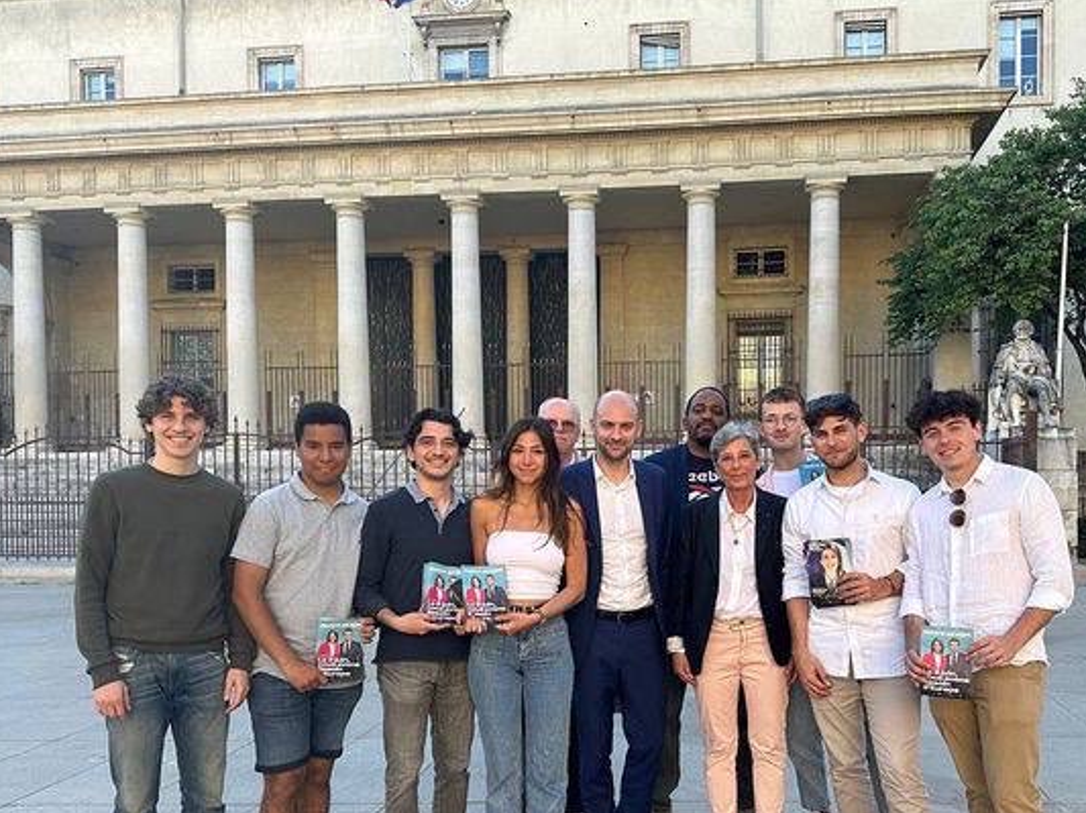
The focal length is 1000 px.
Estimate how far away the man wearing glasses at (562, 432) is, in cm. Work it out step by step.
Edge pixels: (546, 398), (577, 460)
Physical size: about 35.5 cm
Size in the image = sqrt((577 - 546)^2 + (460 - 398)^2) = 69 px
Depth = focal length * physical size / size in the image = 1000 * 35.5 / 69 = 514.5 cm
